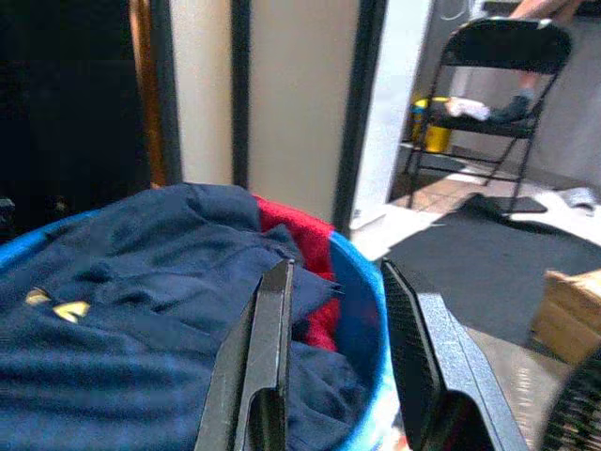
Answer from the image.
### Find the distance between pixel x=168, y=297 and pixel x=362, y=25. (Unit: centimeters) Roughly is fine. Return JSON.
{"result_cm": 94}

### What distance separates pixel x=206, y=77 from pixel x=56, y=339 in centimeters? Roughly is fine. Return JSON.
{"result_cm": 79}

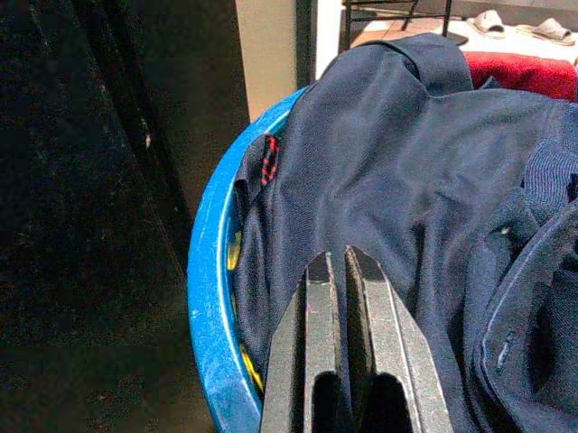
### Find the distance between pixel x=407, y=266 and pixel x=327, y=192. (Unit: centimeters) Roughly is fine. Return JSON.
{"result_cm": 4}

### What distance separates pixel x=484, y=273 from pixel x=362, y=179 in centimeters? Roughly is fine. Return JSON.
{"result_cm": 6}

